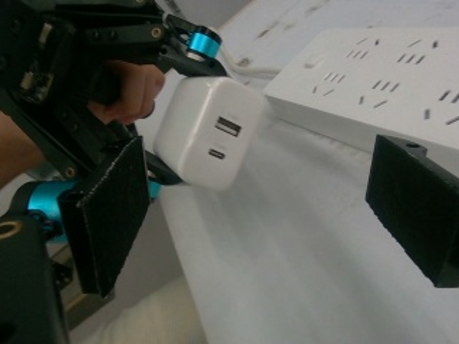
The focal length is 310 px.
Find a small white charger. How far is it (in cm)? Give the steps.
Location: (215, 111)
Opposite edges: (183, 179), (231, 79)
Apparent size = √((231 − 183)² + (179 − 79)²) = 111 px
Real size ≈ 4.7 cm
Distance = focal length × real size / apparent size = 310 × 4.7 / 111 = 13.1 cm
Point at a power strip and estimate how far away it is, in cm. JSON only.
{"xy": [433, 86], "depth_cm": 17.1}
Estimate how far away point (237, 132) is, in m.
0.136
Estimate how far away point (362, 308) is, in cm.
14.9
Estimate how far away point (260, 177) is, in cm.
24.8
